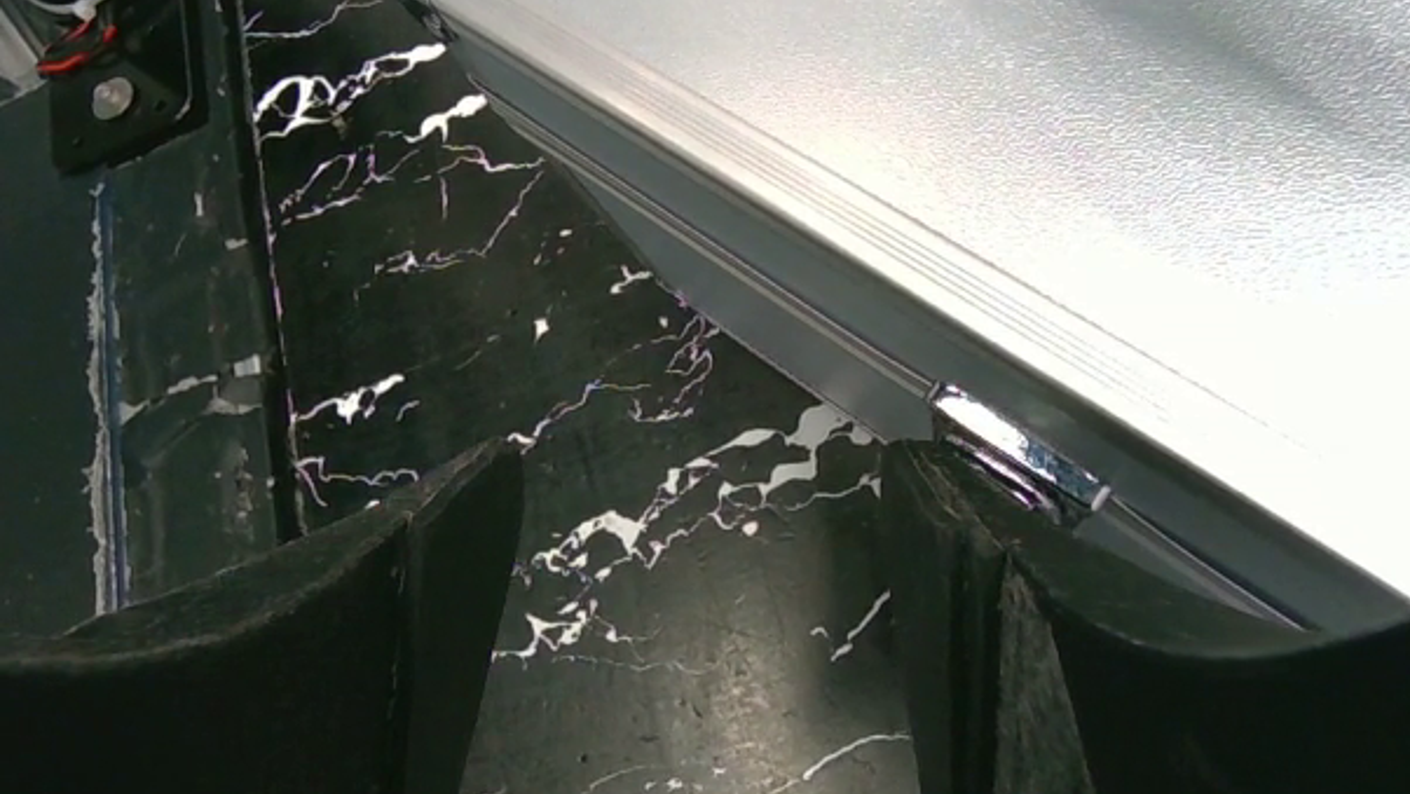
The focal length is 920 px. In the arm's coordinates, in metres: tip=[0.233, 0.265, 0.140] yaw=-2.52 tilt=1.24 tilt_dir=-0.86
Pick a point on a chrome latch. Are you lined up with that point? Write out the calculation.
Chrome latch: at (1048, 483)
Where the gripper would land if lowered straight down: (820, 554)
Offset right in the picture ≈ 0.051 m
Offset up in the picture ≈ -0.011 m, ignoring height (the point only appears above the landing spot because of the viewpoint)
Picture right, in the arm's axes = (cos(yaw), sin(yaw)) = (cos(-2.52), sin(-2.52)) = (-0.813, -0.582)
Picture up, in the arm's axes = (-sin(yaw), cos(yaw)) = (0.582, -0.813)
Move = offset right × picture right + offset up × picture up = 0.051 × (-0.813, -0.582) + (-0.011) × (0.582, -0.813) = (-0.048, -0.021) m
Target = tip + move = (0.233, 0.265) + (-0.048, -0.021) = (0.185, 0.244) m
Distance to move = √((-0.048)² + (-0.021)²) = 0.052 m
Lined up (within 0.02 m)? 0.052 ≥ 0.02, so no
